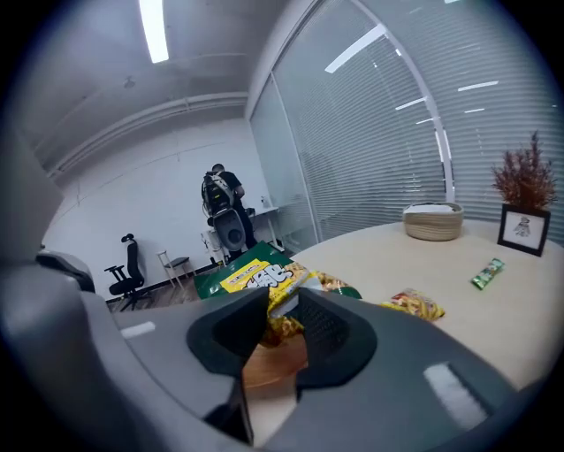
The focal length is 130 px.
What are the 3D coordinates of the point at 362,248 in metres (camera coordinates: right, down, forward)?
(0.259, 0.072, 0.387)

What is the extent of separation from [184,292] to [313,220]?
6.601 feet

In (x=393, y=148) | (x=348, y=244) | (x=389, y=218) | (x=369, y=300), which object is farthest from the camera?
(x=389, y=218)

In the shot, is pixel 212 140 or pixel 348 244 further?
pixel 212 140

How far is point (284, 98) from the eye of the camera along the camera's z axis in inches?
40.33

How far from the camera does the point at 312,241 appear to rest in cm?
150.5

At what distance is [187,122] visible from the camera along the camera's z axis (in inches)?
67.35

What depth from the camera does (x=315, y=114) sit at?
32.80 inches

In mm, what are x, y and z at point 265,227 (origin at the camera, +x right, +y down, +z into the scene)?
(-286, 31, 2321)

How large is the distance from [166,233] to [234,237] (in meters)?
1.451

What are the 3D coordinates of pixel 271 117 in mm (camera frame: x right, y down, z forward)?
(-128, -1302, 1330)

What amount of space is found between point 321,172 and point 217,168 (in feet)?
4.483

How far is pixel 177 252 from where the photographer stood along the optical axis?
190.8cm

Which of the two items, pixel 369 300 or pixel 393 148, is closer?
pixel 369 300

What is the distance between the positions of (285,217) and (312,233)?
584 millimetres

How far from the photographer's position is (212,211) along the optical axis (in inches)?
54.45

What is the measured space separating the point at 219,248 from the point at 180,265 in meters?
0.860

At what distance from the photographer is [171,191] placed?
1.794 meters

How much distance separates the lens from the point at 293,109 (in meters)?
0.998

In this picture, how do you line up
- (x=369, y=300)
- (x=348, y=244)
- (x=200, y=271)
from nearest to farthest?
(x=369, y=300)
(x=348, y=244)
(x=200, y=271)

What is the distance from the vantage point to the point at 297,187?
1.416 meters

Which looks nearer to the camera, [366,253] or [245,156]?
[366,253]

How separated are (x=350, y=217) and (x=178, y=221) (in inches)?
94.68
